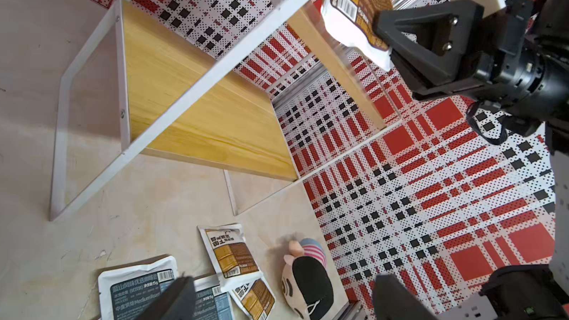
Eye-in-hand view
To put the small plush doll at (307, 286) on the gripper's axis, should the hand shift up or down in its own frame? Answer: down
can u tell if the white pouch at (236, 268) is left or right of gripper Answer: left
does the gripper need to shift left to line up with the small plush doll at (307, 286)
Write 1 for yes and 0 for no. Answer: 0
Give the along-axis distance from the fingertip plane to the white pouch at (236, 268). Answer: roughly 20.5 centimeters
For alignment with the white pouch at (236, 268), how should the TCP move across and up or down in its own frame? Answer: left by 7.7 centimeters, then down by 24.4 centimeters
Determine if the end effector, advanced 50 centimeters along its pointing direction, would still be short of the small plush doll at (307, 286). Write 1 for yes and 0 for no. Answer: 0
